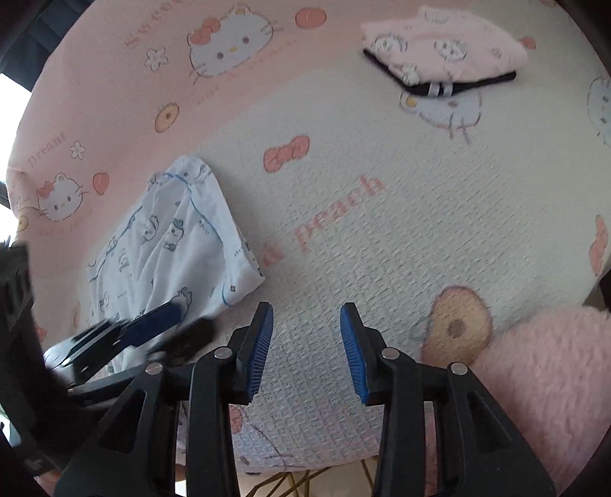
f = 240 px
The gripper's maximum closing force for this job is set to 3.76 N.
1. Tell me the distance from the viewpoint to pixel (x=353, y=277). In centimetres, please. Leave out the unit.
17.0
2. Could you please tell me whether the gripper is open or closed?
The gripper is open.
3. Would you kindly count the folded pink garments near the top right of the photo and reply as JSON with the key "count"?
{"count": 1}
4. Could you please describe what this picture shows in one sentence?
A black gripper with blue-lined fingertips is above a pale surface decorated with cartoon cats, bows and fruit, with a white printed cloth item on the left, a folded pink one at the top right and something fluffy and pink at the lower right.
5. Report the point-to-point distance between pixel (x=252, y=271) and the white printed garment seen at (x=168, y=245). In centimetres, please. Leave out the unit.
11.9
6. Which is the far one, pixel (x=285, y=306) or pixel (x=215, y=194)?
pixel (x=215, y=194)
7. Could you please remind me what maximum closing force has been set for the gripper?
The maximum closing force is set to 3.76 N.
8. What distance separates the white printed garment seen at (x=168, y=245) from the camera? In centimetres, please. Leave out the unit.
22.3
